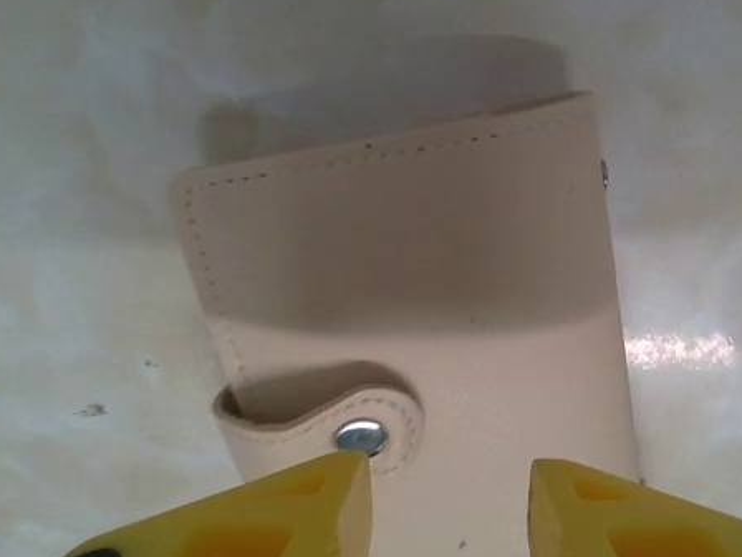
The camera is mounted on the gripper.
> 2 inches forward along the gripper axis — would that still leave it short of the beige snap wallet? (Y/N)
N
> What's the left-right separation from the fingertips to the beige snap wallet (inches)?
Left by 0.3 inches
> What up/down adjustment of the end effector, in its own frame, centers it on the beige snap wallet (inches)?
Up by 0.5 inches
